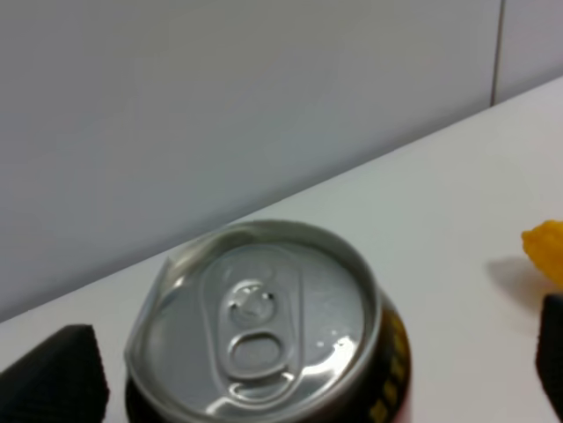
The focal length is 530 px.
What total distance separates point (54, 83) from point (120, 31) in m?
0.055

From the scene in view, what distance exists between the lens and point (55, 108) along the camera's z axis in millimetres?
365

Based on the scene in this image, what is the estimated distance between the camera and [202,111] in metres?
0.420

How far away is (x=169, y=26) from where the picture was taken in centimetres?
37.2

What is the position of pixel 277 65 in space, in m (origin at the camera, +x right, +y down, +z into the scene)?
(-0.003, -0.115, 0.431)

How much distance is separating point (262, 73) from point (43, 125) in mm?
167

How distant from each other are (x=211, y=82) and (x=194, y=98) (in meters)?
0.018

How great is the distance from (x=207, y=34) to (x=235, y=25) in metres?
0.023

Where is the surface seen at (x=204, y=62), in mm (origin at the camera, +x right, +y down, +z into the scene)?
(-57, -109, 398)

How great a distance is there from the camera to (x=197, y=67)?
0.398 metres

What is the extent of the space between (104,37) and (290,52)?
146 millimetres

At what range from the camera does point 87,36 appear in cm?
35.0

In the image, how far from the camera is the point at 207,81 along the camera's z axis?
0.408m

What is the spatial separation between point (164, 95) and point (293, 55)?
0.360ft

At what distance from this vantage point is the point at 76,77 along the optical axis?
36.1 centimetres

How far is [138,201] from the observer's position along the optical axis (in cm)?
43.6

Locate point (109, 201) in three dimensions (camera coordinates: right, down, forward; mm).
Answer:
(-135, -6, 423)

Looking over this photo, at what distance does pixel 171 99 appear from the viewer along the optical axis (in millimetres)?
401
